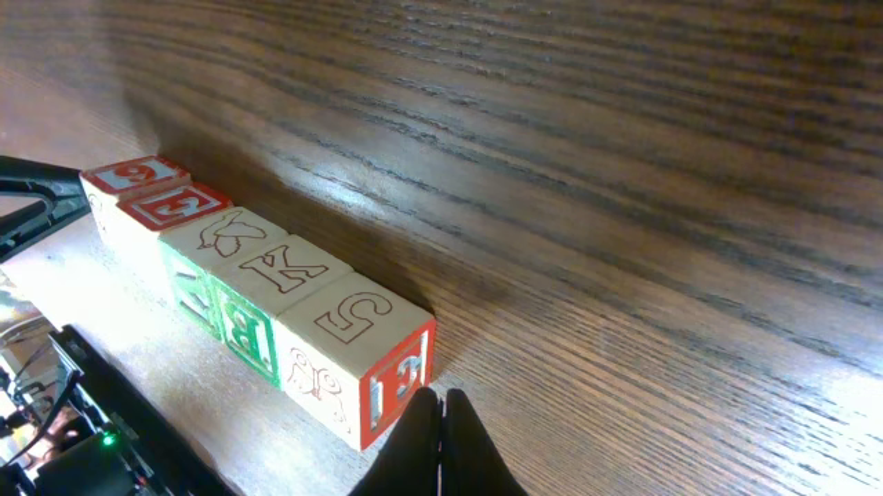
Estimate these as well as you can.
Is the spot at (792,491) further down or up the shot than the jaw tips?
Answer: Down.
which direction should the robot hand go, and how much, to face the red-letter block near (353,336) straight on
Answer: Left: 2.1 cm, up: 0.4 cm.
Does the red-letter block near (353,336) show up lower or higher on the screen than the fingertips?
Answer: Higher.
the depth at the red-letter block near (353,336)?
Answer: About 11.2 cm.
